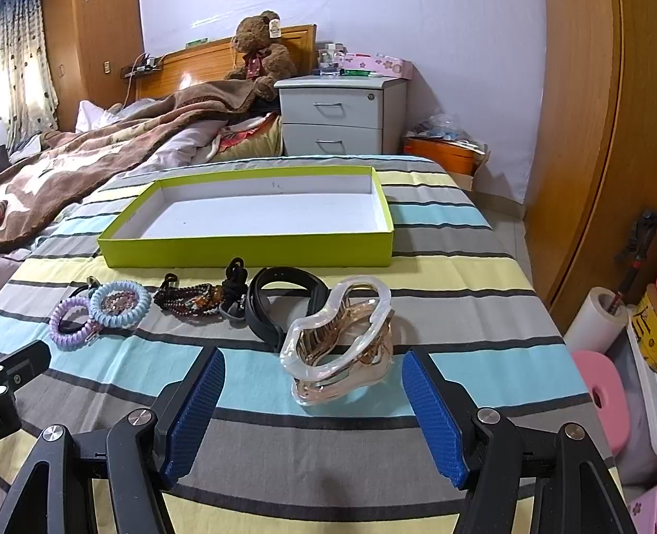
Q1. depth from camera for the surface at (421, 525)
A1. roughly 10.9 cm

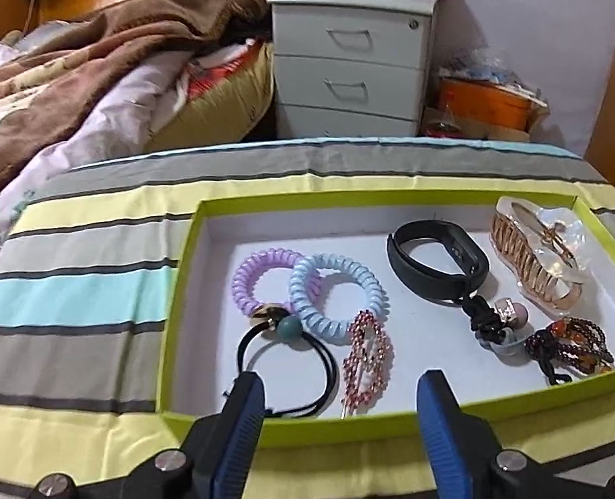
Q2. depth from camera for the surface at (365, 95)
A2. roughly 98.4 cm

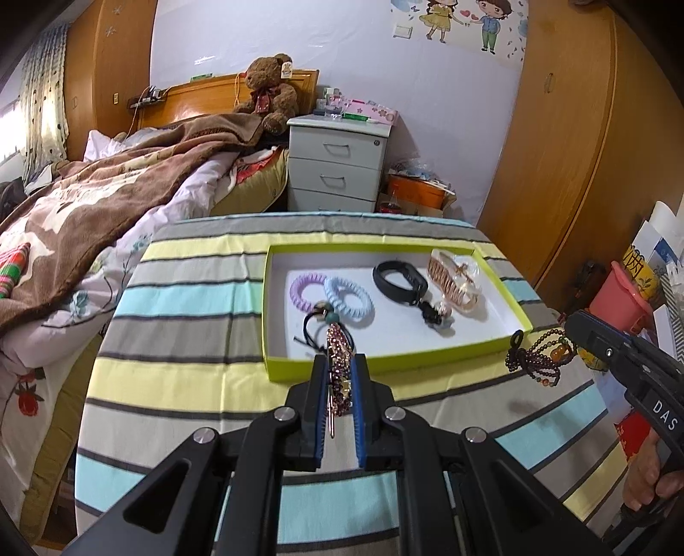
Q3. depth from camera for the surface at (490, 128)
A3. roughly 104.3 cm

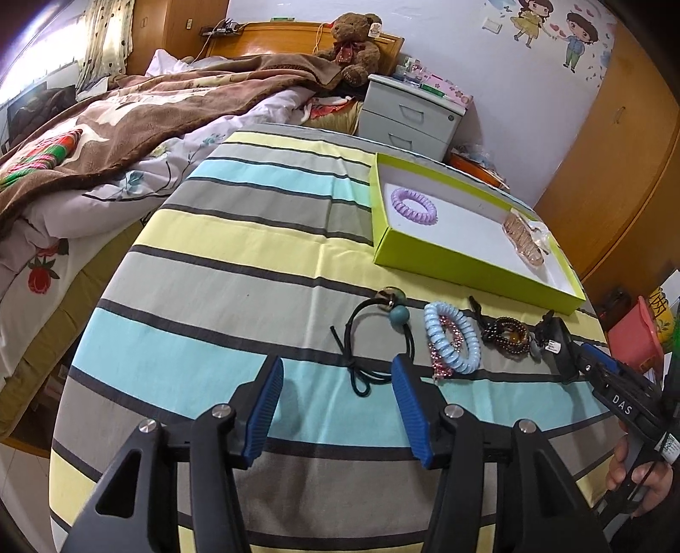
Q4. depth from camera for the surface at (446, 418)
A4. roughly 7.3 cm

